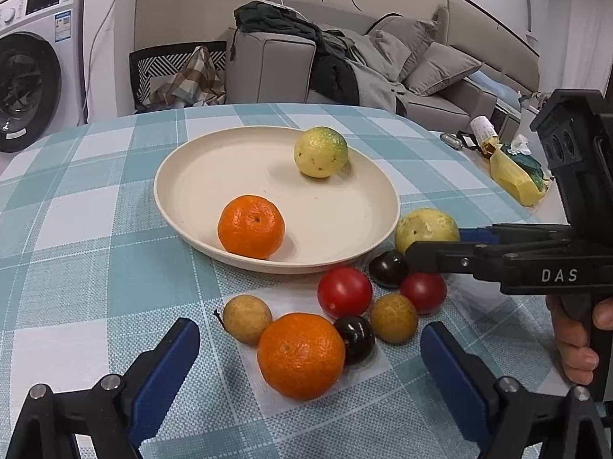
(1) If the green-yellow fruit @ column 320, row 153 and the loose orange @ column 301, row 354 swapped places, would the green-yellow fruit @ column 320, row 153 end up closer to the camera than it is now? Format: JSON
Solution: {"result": "yes"}
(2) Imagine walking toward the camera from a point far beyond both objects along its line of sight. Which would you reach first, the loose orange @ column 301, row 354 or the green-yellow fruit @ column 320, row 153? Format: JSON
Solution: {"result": "the green-yellow fruit"}
